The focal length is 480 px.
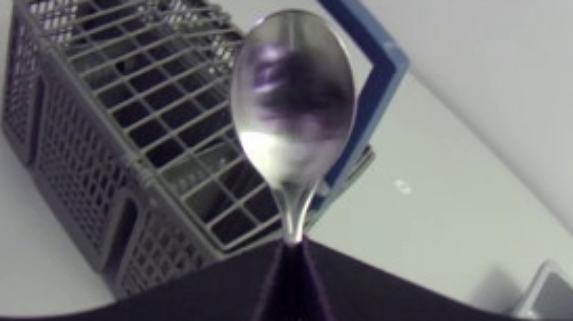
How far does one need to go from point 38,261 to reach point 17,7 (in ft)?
0.522

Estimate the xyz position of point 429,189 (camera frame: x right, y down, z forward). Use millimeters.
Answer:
(165, 35, 535)

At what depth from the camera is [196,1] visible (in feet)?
1.150

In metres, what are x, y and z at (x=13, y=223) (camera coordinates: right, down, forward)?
(-0.181, 0.045, 0.280)

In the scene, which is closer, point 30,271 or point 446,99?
point 30,271

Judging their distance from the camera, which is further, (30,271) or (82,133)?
(30,271)

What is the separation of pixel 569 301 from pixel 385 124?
1.028 feet

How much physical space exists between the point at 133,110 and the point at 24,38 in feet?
0.323

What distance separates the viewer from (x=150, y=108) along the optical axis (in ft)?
0.773

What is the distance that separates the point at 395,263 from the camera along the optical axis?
0.425m

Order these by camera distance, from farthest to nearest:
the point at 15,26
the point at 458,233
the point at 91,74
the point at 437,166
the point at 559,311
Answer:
1. the point at 437,166
2. the point at 458,233
3. the point at 559,311
4. the point at 15,26
5. the point at 91,74

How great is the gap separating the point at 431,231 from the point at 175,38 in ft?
1.089

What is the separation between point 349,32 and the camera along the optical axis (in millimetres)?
204

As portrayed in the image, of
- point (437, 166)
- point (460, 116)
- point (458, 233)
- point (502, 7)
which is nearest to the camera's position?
point (458, 233)

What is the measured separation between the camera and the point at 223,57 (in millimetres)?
307

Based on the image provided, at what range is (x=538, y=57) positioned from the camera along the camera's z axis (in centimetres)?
62.7

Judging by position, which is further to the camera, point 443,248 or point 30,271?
point 443,248

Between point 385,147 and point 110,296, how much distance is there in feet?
1.218

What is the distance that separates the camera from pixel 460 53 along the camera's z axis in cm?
70.5

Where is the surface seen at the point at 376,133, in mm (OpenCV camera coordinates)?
(109, -32, 571)

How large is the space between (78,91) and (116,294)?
130 mm

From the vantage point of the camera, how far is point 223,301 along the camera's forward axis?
6.4cm

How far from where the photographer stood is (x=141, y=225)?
23.0 centimetres
